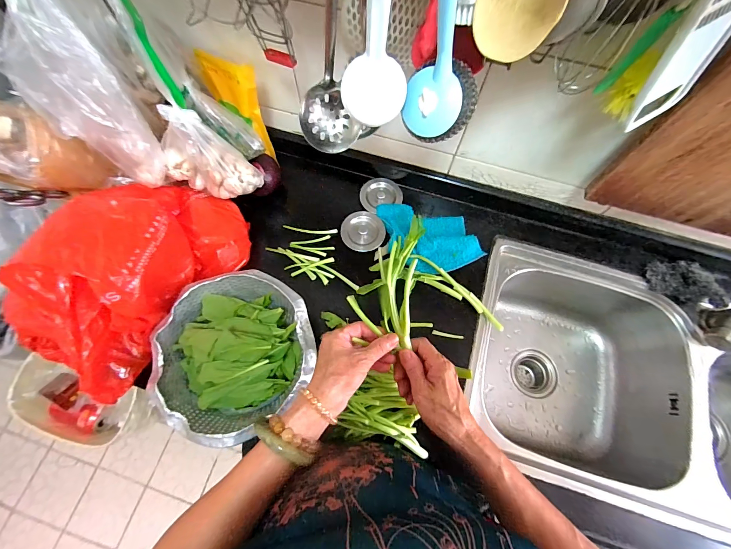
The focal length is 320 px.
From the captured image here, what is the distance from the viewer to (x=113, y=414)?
0.652 metres

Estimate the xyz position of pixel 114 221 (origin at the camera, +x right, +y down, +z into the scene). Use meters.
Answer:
(-0.312, -0.066, 0.398)

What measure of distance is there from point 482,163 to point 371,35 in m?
0.390

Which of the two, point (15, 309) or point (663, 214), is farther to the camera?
point (663, 214)

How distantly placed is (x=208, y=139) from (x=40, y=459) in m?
1.612

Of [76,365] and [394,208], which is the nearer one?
[76,365]

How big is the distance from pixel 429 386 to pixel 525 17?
372 millimetres

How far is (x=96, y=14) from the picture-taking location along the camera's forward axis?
0.377 m

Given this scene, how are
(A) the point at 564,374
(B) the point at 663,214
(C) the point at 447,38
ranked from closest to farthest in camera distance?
(C) the point at 447,38
(B) the point at 663,214
(A) the point at 564,374

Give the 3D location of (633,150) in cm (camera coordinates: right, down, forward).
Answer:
(36.3, -16.8, 43.4)

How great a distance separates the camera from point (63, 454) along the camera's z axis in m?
1.287

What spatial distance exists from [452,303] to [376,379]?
0.211 meters

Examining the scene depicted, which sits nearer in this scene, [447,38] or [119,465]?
[447,38]

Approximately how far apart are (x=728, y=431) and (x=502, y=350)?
21.53 inches

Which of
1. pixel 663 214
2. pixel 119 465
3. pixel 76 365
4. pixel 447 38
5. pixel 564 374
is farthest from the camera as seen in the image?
pixel 119 465

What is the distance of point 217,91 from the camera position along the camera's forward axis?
55.4 cm

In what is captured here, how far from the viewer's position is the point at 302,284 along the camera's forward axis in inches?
24.18

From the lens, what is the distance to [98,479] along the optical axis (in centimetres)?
123.6

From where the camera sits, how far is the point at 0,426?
127.1cm

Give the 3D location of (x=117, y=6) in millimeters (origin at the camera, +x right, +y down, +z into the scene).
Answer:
(-267, -289, 345)

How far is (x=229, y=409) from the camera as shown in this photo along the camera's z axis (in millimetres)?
520

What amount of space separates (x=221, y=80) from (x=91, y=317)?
420 millimetres

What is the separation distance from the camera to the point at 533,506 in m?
0.337
